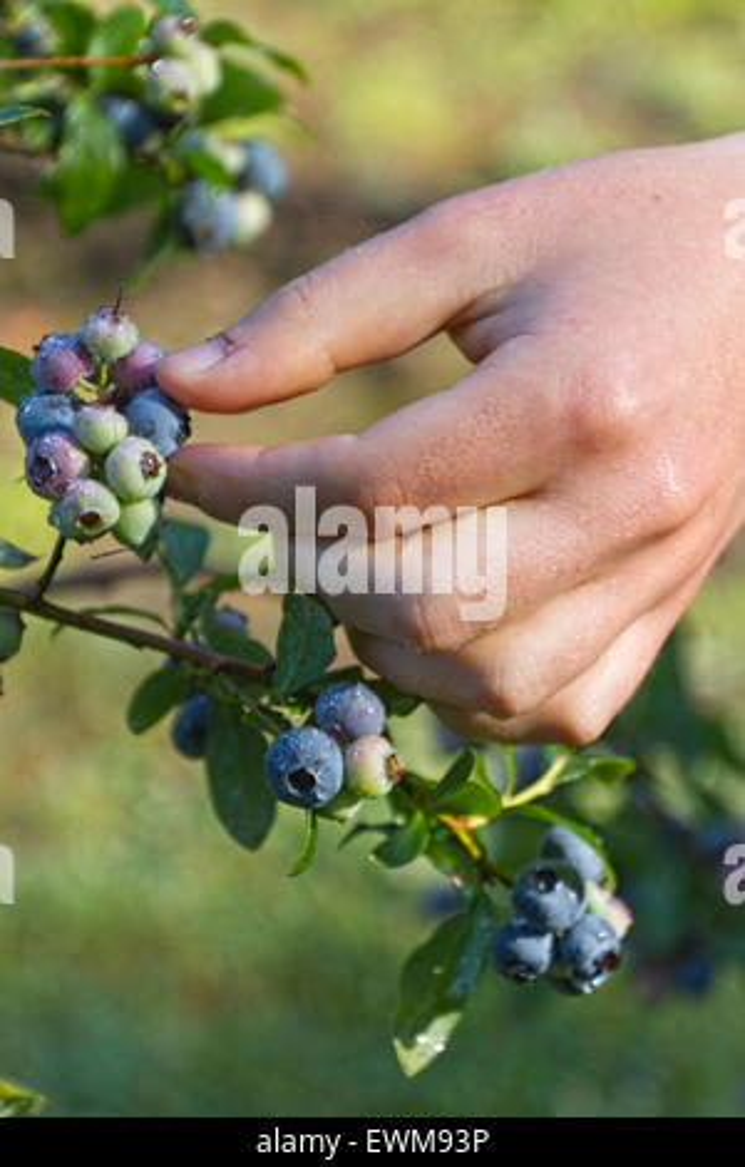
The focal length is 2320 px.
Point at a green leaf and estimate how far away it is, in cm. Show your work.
Pixel: (440, 984)
Endpoints: (403, 1071), (483, 895)
Span in pixels = √((483 − 403)² + (1071 − 895)²) = 193 px
Physical span ≈ 3.5 cm
Distance = focal length × physical span ÷ span in pixels = 2320 × 3.5 ÷ 193 = 42.1 cm
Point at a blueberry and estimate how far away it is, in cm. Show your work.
Pixel: (304, 768)
Endpoints: (281, 736), (329, 800)
Span in pixels = √((329 − 281)² + (800 − 736)²) = 80 px
Physical span ≈ 1.3 cm
Distance = focal length × physical span ÷ span in pixels = 2320 × 1.3 ÷ 80 = 37.7 cm
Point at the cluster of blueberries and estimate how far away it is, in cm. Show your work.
Pixel: (100, 430)
Endpoints: (93, 314), (120, 542)
Span in pixels = √((120 − 93)² + (542 − 314)²) = 230 px
Physical span ≈ 3.7 cm
Distance = focal length × physical span ÷ span in pixels = 2320 × 3.7 ÷ 230 = 37.3 cm
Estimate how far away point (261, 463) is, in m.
0.381
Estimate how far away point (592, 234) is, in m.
0.400
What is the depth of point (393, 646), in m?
0.391
